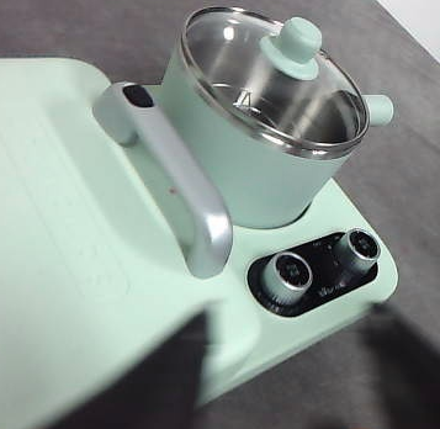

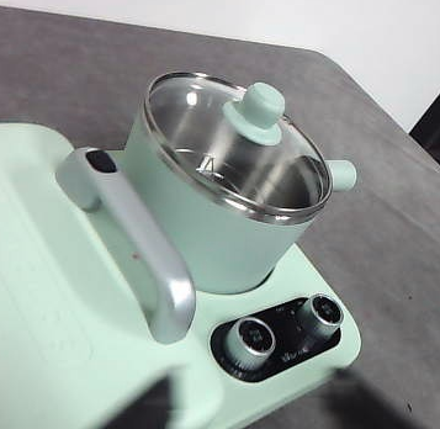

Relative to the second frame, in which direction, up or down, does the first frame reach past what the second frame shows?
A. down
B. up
A

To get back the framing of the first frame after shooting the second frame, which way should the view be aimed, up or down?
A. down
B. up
A

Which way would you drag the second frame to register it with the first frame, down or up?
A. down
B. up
B

